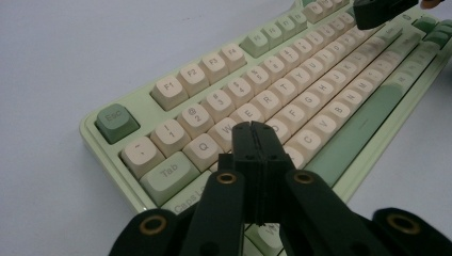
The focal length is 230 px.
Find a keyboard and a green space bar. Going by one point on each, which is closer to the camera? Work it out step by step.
Keyboard: at (324, 79), depth ≈ 17.8 cm
Green space bar: at (332, 160), depth ≈ 13.7 cm
Depths: 13.7 < 17.8
Closer to the camera: green space bar
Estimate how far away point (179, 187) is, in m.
0.12
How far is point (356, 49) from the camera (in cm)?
20.7
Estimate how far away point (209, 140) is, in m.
0.14
